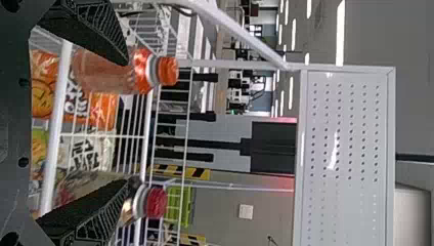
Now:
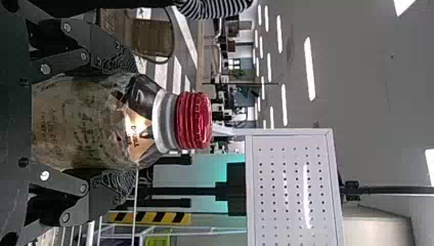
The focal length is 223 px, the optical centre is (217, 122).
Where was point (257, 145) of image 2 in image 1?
[312, 80]
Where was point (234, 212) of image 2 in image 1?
[256, 168]
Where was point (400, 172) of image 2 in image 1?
[428, 147]
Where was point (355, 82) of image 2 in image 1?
[391, 51]
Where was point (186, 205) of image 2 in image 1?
[209, 160]
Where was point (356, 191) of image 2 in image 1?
hidden
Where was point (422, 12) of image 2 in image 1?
out of view
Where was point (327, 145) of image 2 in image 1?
[387, 84]
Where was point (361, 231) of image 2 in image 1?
hidden
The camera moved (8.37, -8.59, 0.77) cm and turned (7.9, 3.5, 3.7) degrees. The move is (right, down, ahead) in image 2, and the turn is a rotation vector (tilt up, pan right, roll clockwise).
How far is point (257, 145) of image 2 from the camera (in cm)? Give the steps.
Match in image 1: (312, 80)
Lens distortion: small
With the camera's turn undone = (312, 80) rotated by (-7.9, -3.5, -3.7) degrees = (293, 106)
Shift in y = 106 − 145 = -39 px
Pixels from centre = 106 − 122 = -16 px
Depth = (focal length × move down − pixels from centre × move ahead) ÷ shift = (223 × (-8.59) − (-16) × 0.77) ÷ (-39) = (-1915.57 − (-12.32)) ÷ (-39) = -1903.25 ÷ (-39) = 48.8 cm
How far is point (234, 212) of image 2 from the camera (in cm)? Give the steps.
Match in image 1: (256, 168)
Lens distortion: small
With the camera's turn undone = (256, 168) rotated by (-7.9, -3.5, -3.7) degrees = (247, 198)
Shift in y = 198 − 212 = -14 px
Pixels from centre = 198 − 122 = 76 px
Depth = (focal length × move down − pixels from centre × move ahead) ÷ shift = (223 × (-8.59) − 76 × 0.77) ÷ (-14) = (-1915.57 − 58.52) ÷ (-14) = -1974.09 ÷ (-14) = 141.0 cm
